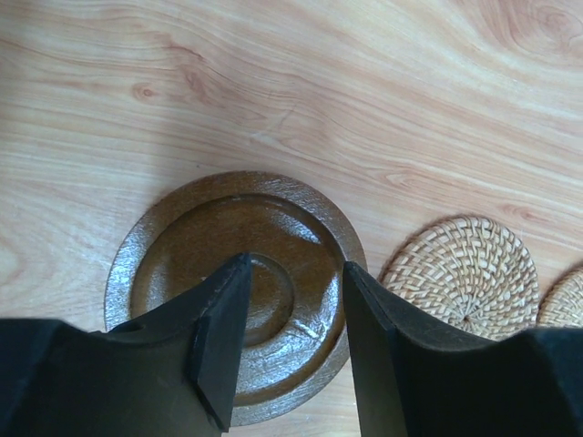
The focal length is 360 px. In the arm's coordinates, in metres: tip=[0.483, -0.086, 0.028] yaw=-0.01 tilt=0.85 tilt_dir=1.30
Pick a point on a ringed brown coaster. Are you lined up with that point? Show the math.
Ringed brown coaster: pixel (270, 216)
Where the gripper would land, going straight down: (292, 263)
Offset right in the image ≈ -0.010 m
Offset up in the image ≈ 0.021 m
Image right, in the arm's axes = (cos(yaw), sin(yaw)) = (cos(-0.01), sin(-0.01)) = (1.000, -0.010)
Image up, in the arm's axes = (-sin(yaw), cos(yaw)) = (0.010, 1.000)
Move = offset right × image right + offset up × image up = -0.010 × (1.000, -0.010) + 0.021 × (0.010, 1.000) = (-0.010, 0.021) m
Goal = tip + move = (0.483, -0.086) + (-0.010, 0.021) = (0.473, -0.065) m
Length of the move = √((-0.010)² + 0.021²) = 0.023 m
Lined up (within 0.02 m)? 0.023 ≥ 0.02, so no
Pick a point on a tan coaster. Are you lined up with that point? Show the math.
Tan coaster: pixel (561, 309)
Where the gripper would land, going straight down: (292, 263)
Offset right in the image ≈ 0.167 m
Offset up in the image ≈ -0.032 m
Image right, in the arm's axes = (cos(yaw), sin(yaw)) = (cos(-0.01), sin(-0.01)) = (1.000, -0.010)
Image up, in the arm's axes = (-sin(yaw), cos(yaw)) = (0.010, 1.000)
Move = offset right × image right + offset up × image up = 0.167 × (1.000, -0.010) + (-0.032) × (0.010, 1.000) = (0.167, -0.034) m
Goal = tip + move = (0.483, -0.086) + (0.167, -0.034) = (0.650, -0.120) m
Length of the move = √(0.167² + (-0.034)²) = 0.170 m
Lined up (within 0.02 m)? 0.170 ≥ 0.02, so no
